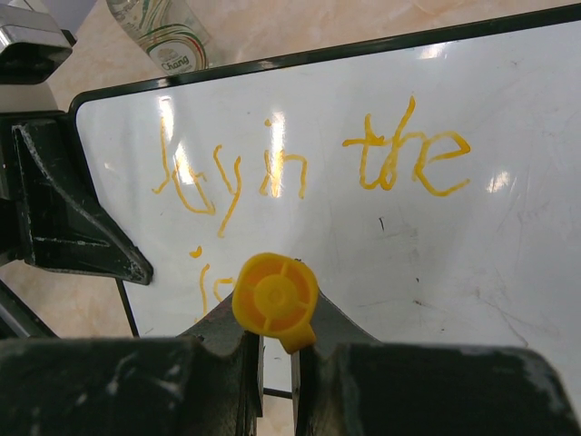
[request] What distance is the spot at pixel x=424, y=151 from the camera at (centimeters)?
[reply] ~16.2 cm
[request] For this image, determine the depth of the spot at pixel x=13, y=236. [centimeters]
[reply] ~22.9 cm
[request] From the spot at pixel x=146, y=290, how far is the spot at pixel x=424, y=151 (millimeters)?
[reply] ~203 mm
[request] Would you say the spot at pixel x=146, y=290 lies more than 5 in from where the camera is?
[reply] Yes
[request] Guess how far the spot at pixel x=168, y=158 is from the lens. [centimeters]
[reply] ~21.0 cm
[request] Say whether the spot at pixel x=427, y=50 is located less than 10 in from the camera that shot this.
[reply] Yes
